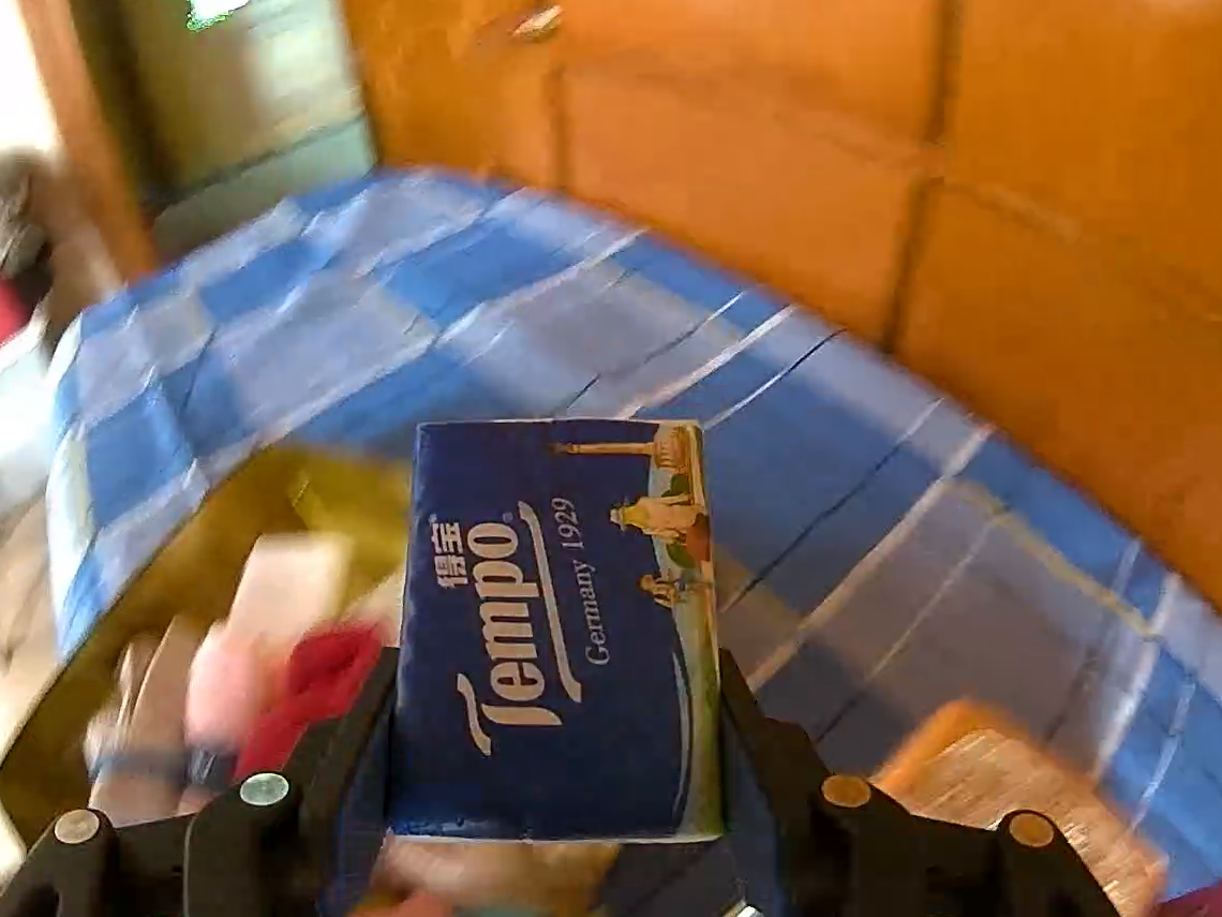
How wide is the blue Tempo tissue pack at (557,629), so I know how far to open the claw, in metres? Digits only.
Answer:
0.049
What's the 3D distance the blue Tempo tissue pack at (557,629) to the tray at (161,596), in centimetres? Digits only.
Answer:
31.0
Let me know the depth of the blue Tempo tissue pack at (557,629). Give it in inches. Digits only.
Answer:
3.9
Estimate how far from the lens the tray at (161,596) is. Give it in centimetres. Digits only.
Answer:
31.6
